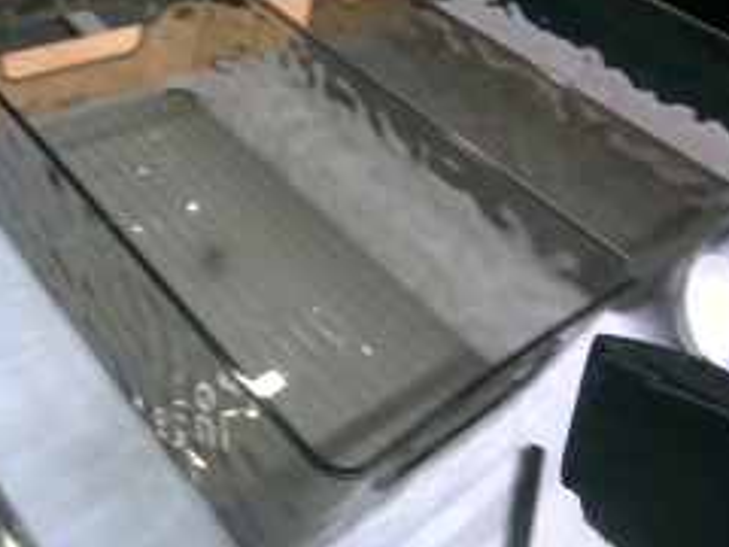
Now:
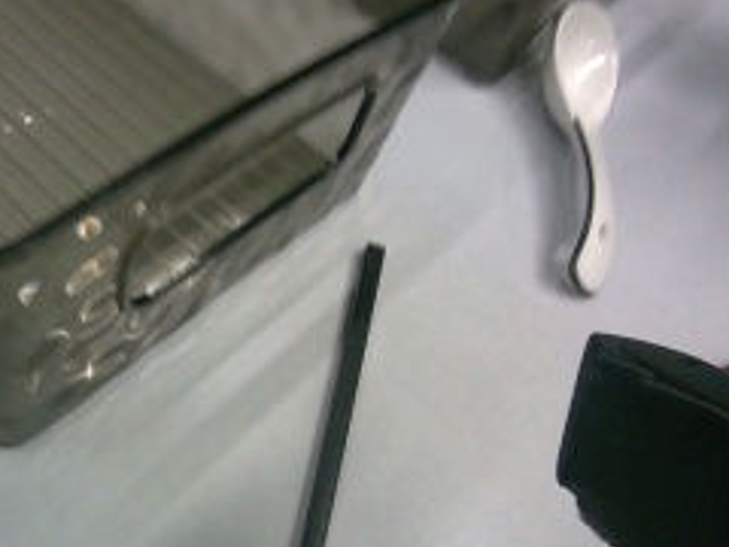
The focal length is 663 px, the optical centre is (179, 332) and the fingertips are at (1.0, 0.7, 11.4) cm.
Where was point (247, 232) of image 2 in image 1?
[452, 438]
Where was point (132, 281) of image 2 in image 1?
[388, 474]
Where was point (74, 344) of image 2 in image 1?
[344, 513]
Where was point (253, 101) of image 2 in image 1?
[496, 369]
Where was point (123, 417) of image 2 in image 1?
out of view
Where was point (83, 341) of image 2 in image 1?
[348, 510]
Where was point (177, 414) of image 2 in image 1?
out of view
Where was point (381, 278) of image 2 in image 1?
[541, 473]
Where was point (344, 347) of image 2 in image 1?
[514, 528]
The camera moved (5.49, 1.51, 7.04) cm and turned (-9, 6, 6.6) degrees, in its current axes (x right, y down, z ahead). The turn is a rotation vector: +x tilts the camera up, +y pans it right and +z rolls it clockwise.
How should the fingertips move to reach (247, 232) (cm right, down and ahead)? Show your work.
Match in image 1: (452, 438)
Lens distortion: small
Without the rotation = (452, 438) rotated by (9, -6, -6.6) degrees = (376, 305)
Disparity in x = 376 - 247 = 129 px
Pixels from centre = 376 - 179 = 197 px
Depth = (focal length * move right - pixels from centre * move ahead) / disparity = (663 * 5.49 - 197 * 7.04) / 129 = (3639.87 - 1386.88) / 129 = 2252.99 / 129 = 17.5 cm
Right of the camera = (x - centre x) * depth / focal length = (247 - 179) * 17.5 / 663 = 1.8 cm
Down from the camera = (y - centre y) * depth / focal length = (232 - 332) * 17.5 / 663 = -2.6 cm
Offset = (right, down, depth) - fingertips = (1.8, -2.6, 17.5) - (1.0, 0.7, 11.4) = (0.8, -3.3, 6.1) cm
Would closing now pinch that exact spot? no
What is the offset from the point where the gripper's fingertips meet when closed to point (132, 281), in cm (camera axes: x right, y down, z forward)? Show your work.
Match in image 1: (388, 474)
Lens distortion: small
Without the rotation = (388, 474) rotated by (9, -6, -6.6) degrees = (319, 346)
Disparity in x = 319 - 132 = 187 px
Pixels from centre = 319 - 179 = 140 px
Depth = (focal length * move right - pixels from centre * move ahead) / disparity = (663 * 5.49 - 140 * 7.04) / 187 = (3639.87 - 985.6) / 187 = 2654.27 / 187 = 14.2 cm
Right of the camera = (x - centre x) * depth / focal length = (132 - 179) * 14.2 / 663 = -1.0 cm
Down from the camera = (y - centre y) * depth / focal length = (281 - 332) * 14.2 / 663 = -1.1 cm
Offset = (right, down, depth) - fingertips = (-1.0, -1.1, 14.2) - (1.0, 0.7, 11.4) = (-2.0, -1.8, 2.8) cm
Would closing now pinch that exact spot? no
